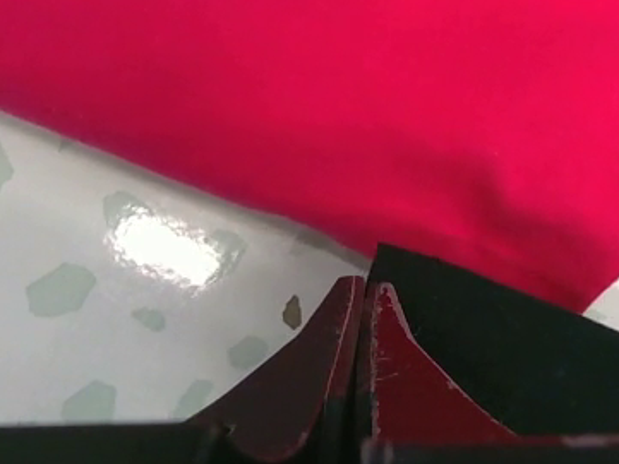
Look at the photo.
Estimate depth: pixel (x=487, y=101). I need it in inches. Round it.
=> 7 in.
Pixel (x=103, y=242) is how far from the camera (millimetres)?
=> 212 mm.
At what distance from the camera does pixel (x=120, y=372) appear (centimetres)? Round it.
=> 21 cm.
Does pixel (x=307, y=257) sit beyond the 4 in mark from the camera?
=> Yes.
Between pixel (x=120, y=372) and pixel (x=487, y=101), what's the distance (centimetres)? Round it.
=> 13 cm.
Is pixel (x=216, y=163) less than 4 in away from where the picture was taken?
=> No.
